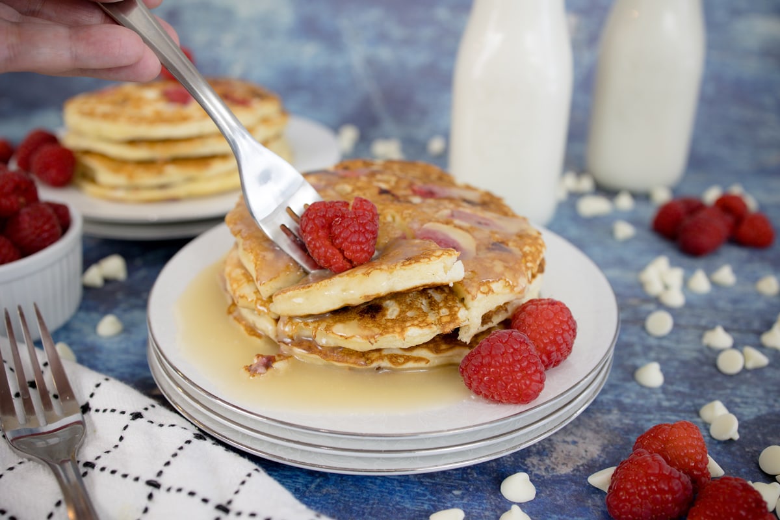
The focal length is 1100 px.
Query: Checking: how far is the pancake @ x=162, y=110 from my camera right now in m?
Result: 0.546 metres
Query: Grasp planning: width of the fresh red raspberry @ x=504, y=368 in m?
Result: 0.024 metres
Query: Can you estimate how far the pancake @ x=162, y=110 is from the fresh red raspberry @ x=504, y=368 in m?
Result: 0.266 metres
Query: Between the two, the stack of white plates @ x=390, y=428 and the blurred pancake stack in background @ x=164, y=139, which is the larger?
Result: the stack of white plates
